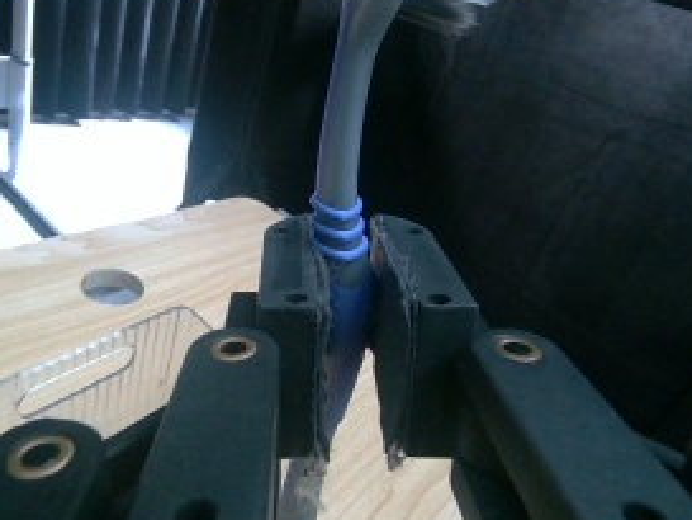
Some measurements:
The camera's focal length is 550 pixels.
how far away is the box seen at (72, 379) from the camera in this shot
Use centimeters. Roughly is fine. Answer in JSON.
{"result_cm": 21}
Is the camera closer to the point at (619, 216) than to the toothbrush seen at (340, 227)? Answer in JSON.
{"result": false}
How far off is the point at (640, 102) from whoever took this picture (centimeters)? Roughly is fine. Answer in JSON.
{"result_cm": 114}
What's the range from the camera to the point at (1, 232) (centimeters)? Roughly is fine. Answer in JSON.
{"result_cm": 141}
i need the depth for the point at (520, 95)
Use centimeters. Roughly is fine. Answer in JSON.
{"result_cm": 125}
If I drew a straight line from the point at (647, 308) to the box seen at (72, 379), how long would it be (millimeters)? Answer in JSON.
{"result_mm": 1206}
